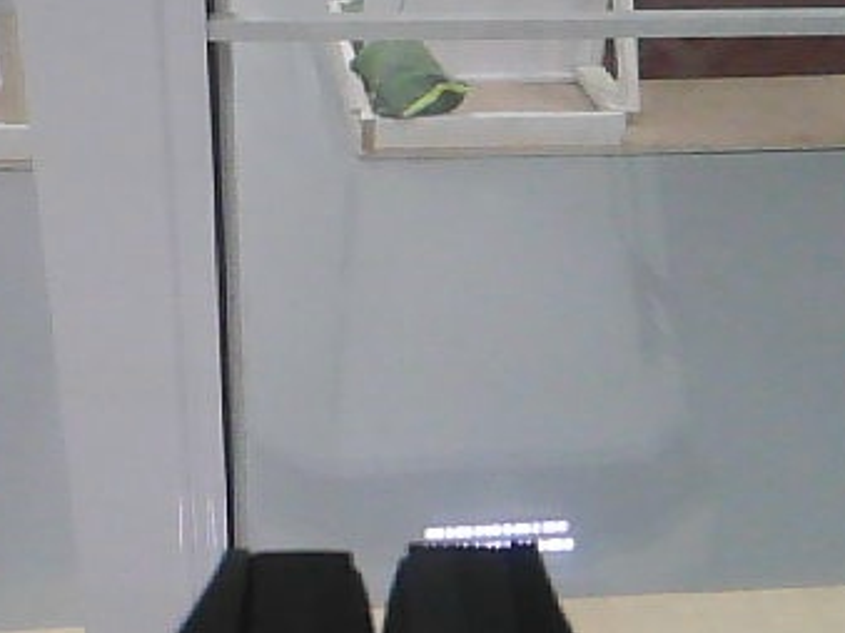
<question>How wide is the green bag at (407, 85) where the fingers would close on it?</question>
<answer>I'd put it at 4.5 cm.</answer>
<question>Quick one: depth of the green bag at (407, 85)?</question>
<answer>Looks like 54.8 cm.</answer>
